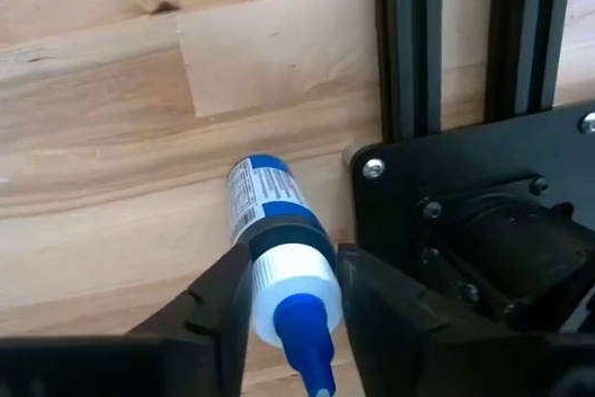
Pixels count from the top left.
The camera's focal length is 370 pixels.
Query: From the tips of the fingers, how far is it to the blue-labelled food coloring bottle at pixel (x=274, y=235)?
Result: Approx. 0.4 inches
